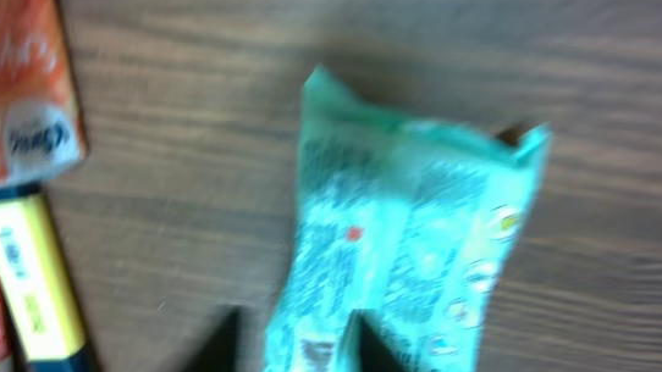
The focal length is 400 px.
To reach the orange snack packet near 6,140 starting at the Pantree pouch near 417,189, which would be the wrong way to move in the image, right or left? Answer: right
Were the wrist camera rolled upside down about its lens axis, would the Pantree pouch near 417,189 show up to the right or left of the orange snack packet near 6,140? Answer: left
